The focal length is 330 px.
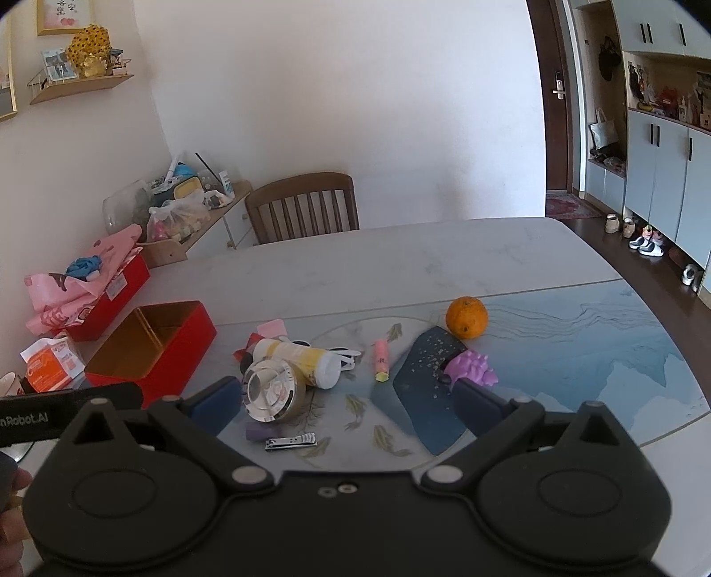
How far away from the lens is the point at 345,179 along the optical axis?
1189 mm

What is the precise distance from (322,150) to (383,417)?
116.3 centimetres

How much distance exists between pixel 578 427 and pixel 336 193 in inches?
50.54

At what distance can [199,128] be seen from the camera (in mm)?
1178

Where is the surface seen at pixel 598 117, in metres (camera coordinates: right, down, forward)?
(2.179, -1.616, 1.915)

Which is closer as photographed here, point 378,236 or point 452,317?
point 452,317

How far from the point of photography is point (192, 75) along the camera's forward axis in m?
1.03

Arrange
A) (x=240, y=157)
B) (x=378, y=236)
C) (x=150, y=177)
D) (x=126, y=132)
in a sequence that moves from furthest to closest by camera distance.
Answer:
(x=240, y=157) → (x=150, y=177) → (x=126, y=132) → (x=378, y=236)

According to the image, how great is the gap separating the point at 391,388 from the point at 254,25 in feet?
4.48

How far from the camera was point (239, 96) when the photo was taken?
1.10 metres

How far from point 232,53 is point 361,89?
0.56m

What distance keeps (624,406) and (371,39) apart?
1.32m

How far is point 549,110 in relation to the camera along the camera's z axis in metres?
2.20

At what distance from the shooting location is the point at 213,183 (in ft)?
3.99

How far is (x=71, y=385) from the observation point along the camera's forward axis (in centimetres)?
47.7

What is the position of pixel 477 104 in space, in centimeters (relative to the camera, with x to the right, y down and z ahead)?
(50.6, -77.7, 105.5)

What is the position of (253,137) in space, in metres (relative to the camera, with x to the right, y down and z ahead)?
(-0.386, -0.681, 1.206)

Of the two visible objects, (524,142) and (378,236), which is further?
(524,142)

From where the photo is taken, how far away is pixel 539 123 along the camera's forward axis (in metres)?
1.05

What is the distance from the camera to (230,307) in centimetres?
58.6

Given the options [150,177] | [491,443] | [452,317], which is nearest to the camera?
[491,443]

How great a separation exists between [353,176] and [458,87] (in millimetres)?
573

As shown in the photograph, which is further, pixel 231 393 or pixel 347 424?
pixel 347 424
